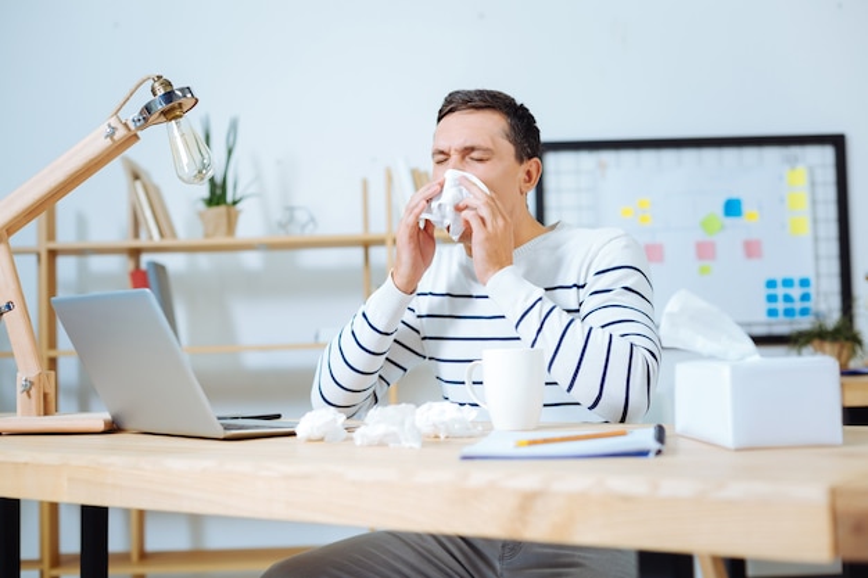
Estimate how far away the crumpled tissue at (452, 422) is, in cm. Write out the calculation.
Edge pixels: (414, 422), (476, 420)
Actual span ≈ 6.8 cm
Apparent span = sqrt((476 - 414)^2 + (422 - 420)^2) = 62 px
Focal length ≈ 890 px
Distance from the camera = focal length * actual span / apparent span = 890 * 6.8 / 62 = 97.6 cm
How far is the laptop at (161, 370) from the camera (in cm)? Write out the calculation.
Edge pixels: (51, 301), (293, 432)
Actual span ≈ 31.0 cm
Apparent span = sqrt((293 - 51)^2 + (432 - 301)^2) = 275 px
Distance from the camera = focal length * actual span / apparent span = 890 * 31.0 / 275 = 100.3 cm
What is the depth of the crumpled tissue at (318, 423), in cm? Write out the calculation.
Edge pixels: (295, 430), (346, 430)
Actual span ≈ 5.5 cm
Apparent span = 346 - 295 = 51 px
Distance from the camera = focal length * actual span / apparent span = 890 * 5.5 / 51 = 96.0 cm
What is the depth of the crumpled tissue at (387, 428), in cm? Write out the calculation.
Edge pixels: (353, 434), (422, 437)
Actual span ≈ 6.8 cm
Apparent span = sqrt((422 - 353)^2 + (437 - 434)^2) = 69 px
Distance from the camera = focal length * actual span / apparent span = 890 * 6.8 / 69 = 87.7 cm
